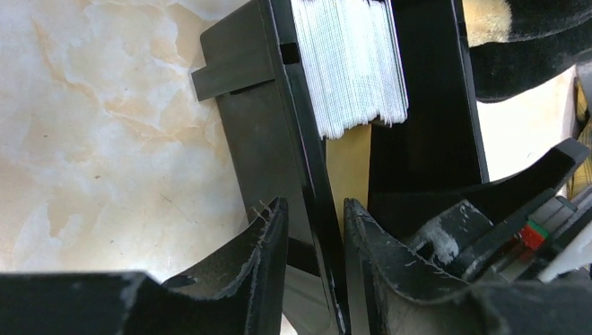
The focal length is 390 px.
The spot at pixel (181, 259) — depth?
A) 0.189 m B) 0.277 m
A) 0.189 m
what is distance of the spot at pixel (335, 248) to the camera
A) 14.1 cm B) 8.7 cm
A) 14.1 cm
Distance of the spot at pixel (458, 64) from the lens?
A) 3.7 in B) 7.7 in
B) 7.7 in
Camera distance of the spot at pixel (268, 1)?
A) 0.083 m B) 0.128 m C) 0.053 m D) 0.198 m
B) 0.128 m
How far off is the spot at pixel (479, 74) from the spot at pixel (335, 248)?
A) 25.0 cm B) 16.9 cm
B) 16.9 cm
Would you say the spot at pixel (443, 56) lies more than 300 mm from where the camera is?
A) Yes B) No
B) No
